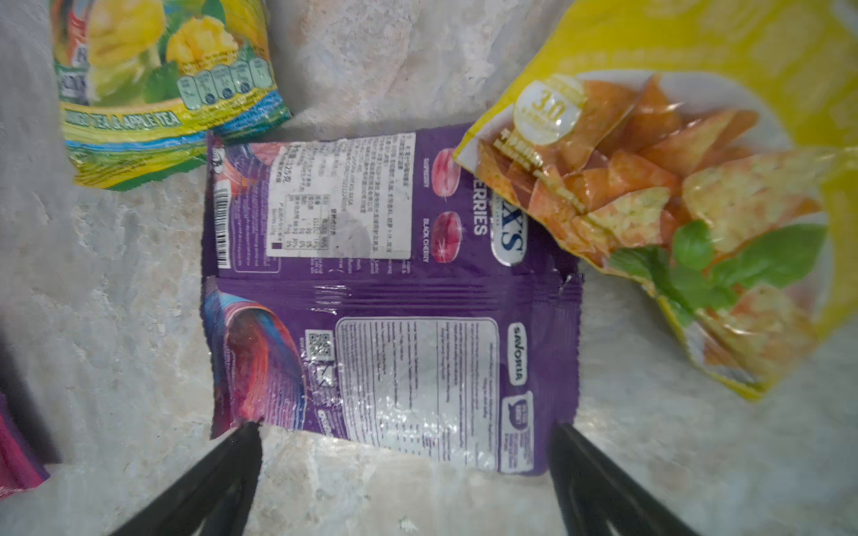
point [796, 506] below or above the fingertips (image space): Below
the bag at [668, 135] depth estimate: 9 cm
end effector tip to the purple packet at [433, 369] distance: 3 cm
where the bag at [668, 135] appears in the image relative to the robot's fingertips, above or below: Above
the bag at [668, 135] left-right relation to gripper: Right
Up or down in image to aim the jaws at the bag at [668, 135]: Up
